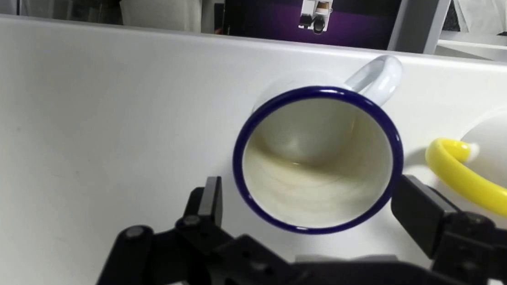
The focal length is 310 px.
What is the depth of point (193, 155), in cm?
26.8
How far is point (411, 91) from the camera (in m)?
0.228
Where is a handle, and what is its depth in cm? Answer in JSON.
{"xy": [459, 180], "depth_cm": 17.5}
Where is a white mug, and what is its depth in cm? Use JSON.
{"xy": [318, 153], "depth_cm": 24.5}
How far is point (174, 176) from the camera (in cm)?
27.9
